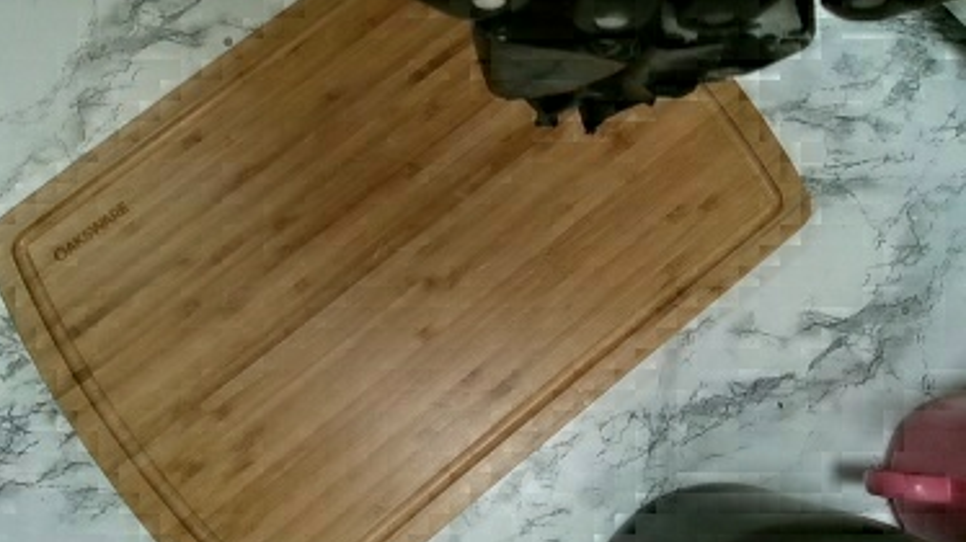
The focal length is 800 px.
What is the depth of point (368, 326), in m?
0.451
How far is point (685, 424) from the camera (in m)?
0.455
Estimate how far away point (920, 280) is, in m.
0.471
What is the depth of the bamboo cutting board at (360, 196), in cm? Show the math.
Actual span ≈ 29.6 cm
Edge pixels: (245, 39), (542, 443)
Span in pixels = √((542 - 245)² + (443 - 39)²) = 501 px
Depth = focal length × actual span / span in pixels = 800 × 29.6 / 501 = 47.3 cm
